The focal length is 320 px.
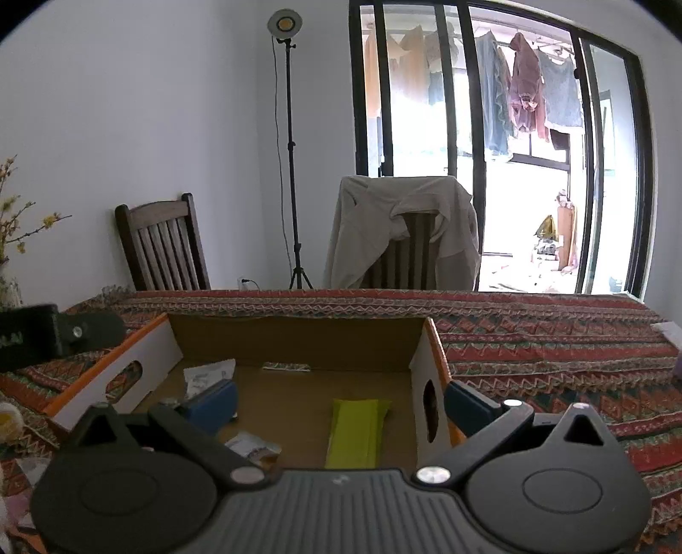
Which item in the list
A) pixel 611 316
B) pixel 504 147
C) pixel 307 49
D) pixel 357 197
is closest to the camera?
pixel 611 316

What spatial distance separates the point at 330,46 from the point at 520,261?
9.757ft

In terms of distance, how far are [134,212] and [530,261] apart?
12.215 feet

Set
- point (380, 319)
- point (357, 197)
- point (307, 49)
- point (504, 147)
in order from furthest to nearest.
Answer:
1. point (504, 147)
2. point (307, 49)
3. point (357, 197)
4. point (380, 319)

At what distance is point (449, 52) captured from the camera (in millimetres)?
1418

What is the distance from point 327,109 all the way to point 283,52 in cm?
45.5

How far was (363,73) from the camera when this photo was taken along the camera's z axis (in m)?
1.539

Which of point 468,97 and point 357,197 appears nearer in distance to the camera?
point 357,197

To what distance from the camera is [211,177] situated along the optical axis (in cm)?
125.4

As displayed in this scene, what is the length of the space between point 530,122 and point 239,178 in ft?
9.052

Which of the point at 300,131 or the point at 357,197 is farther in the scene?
the point at 300,131

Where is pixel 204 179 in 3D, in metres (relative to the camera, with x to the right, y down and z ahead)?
(-0.591, -0.555, 1.197)

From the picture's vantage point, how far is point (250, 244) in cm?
172.4

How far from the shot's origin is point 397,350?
1.129 ft

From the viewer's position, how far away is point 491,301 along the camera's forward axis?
1.765 feet

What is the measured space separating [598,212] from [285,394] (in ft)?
7.904

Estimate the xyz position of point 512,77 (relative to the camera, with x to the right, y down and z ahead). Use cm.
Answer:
(140.7, -190.2, 180.5)

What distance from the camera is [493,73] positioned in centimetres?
174.5

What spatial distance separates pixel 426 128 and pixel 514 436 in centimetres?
206.1

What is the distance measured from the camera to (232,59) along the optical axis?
48.12 inches

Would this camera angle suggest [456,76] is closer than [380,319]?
No

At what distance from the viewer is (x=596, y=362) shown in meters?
0.325

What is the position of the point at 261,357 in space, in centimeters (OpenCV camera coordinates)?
(-9.6, 5.9, 37.1)
